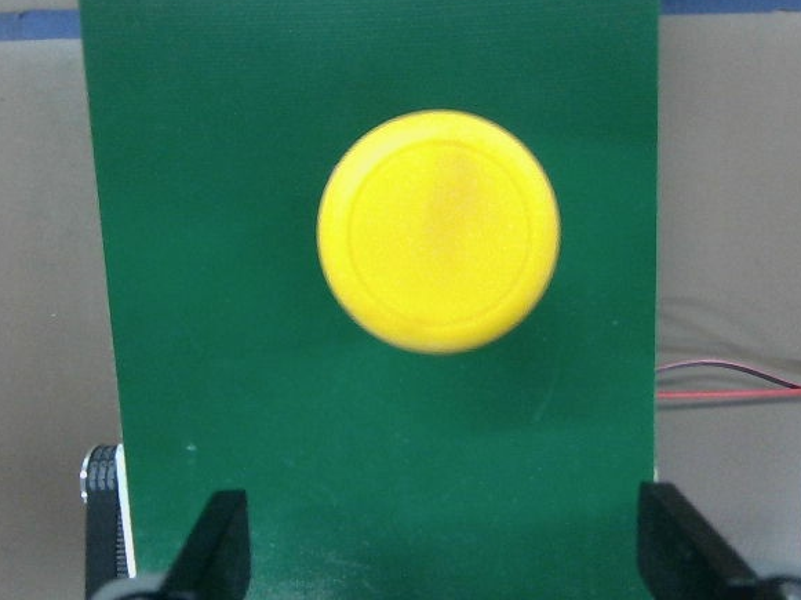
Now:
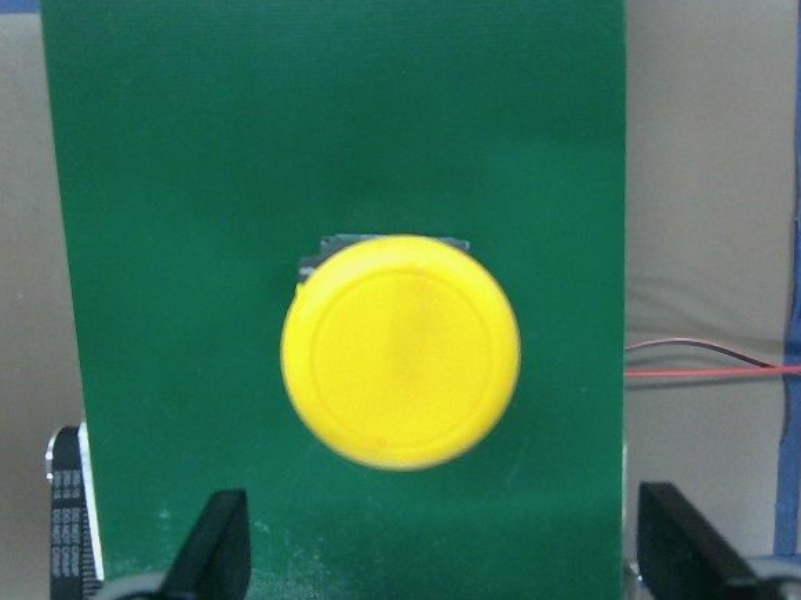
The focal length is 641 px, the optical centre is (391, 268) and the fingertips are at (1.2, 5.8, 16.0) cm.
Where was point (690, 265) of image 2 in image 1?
[717, 285]
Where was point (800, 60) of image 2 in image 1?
out of view
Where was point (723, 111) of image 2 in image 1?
[750, 130]
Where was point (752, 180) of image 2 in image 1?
[779, 199]
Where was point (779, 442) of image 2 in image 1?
out of view
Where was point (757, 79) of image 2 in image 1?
[784, 99]
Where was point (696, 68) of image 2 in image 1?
[724, 88]
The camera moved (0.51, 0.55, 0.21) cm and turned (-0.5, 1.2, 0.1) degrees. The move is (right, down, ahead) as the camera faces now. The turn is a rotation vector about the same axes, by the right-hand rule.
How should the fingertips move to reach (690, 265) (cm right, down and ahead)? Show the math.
Same point in image 1: (717, 285)
Lens distortion: small
Without the rotation = (717, 285) rotated by (0.5, -1.2, -0.1) degrees = (700, 279)
Disparity in y = 279 − 265 = 14 px
Pixels from centre = 279 − 268 = 11 px
Depth = (focal length × move down − pixels from centre × move ahead) / disparity = (641 × 0.55 − 11 × 0.21) / 14 = (352.55 − 2.31) / 14 = 350.24 / 14 = 25.0 cm
Right of the camera = (x − centre x) × depth / focal length = (690 − 391) × 25.0 / 641 = 11.7 cm
Down from the camera = (y − centre y) × depth / focal length = (265 − 268) × 25.0 / 641 = -0.1 cm
From the fingertips = (right, down, depth) − fingertips = (11.7, -0.1, 25.0) − (1.2, 5.8, 16.0) = (10.5, -5.9, 9.0) cm
Would the fingertips close on that exact spot? no
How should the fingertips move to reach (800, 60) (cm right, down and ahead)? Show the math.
Same point in image 1: out of view, so can't triangulate
Estimated depth ≈ 24.0 cm
Right of the camera = (x − centre x) × depth / focal length = (800 − 391) × 24.0 / 641 = 15.3 cm
Down from the camera = (y − centre y) × depth / focal length = (60 − 268) × 24.0 / 641 = -7.8 cm
From the fingertips = (right, down, depth) − fingertips = (15.3, -7.8, 24.0) − (1.2, 5.8, 16.0) = (14.1, -13.6, 8.0) cm
Would the fingertips close on that exact spot? no
